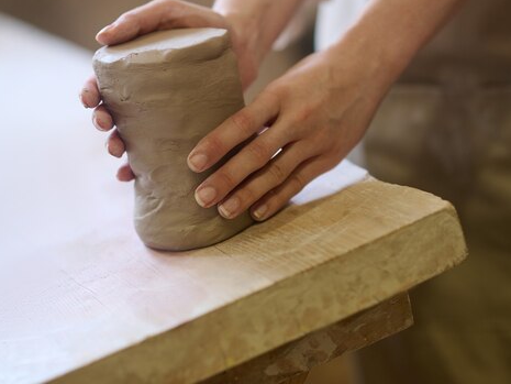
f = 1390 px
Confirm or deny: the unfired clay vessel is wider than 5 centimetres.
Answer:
Yes.
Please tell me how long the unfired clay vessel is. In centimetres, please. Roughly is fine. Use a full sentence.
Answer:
The maximum extent of the unfired clay vessel is roughly 16 centimetres.
